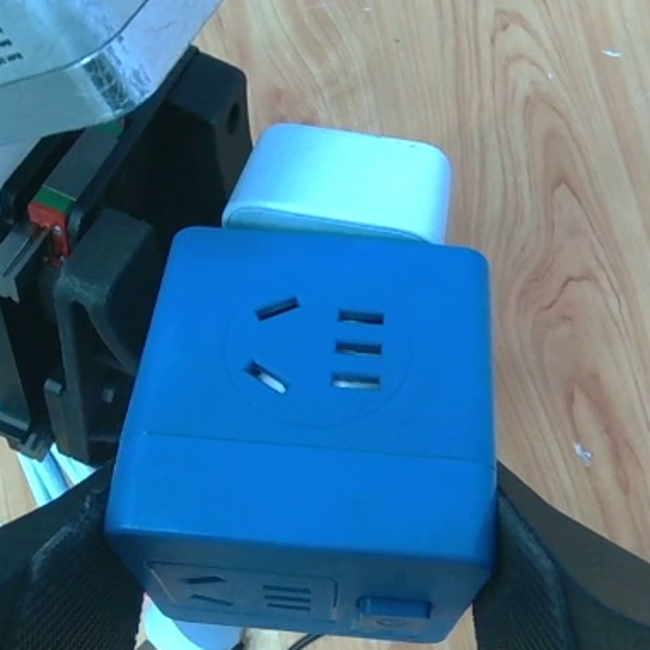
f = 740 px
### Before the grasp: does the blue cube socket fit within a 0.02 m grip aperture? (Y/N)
N

